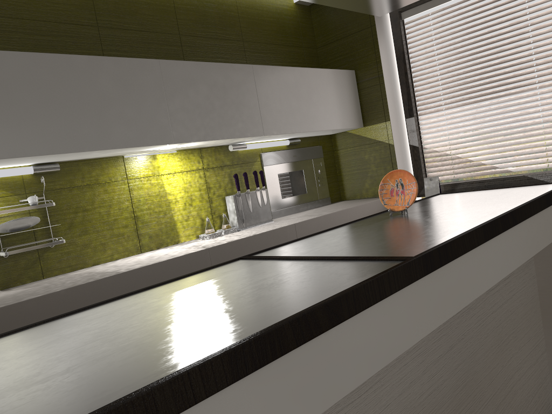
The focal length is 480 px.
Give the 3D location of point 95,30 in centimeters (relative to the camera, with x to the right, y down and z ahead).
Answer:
(-96, -94, 255)

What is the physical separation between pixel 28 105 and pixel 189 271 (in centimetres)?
100

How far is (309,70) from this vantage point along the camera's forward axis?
323 cm

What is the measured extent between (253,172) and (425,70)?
401 inches

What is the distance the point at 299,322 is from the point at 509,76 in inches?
112

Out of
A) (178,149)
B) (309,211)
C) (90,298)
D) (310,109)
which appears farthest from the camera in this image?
(309,211)

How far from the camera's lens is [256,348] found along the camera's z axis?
783mm

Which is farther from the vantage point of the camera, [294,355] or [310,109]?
[310,109]

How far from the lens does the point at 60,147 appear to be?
2.05 metres

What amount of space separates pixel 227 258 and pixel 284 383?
1665 millimetres

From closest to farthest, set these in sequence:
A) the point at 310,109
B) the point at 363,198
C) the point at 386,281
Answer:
1. the point at 386,281
2. the point at 310,109
3. the point at 363,198

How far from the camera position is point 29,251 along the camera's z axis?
2.24 meters

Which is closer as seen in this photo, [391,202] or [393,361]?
[393,361]

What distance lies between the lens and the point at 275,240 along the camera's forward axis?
8.92 ft

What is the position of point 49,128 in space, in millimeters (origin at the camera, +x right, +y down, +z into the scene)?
(-956, -332, 2021)

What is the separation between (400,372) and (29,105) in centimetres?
175

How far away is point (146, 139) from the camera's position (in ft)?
7.66

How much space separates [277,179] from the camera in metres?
3.40

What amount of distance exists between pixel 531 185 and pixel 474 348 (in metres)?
0.94

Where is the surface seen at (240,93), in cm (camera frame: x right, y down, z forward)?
(-21, -66, 279)

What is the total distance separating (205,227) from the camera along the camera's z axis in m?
2.95

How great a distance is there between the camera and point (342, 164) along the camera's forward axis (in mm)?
3848

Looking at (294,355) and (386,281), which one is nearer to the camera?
(294,355)
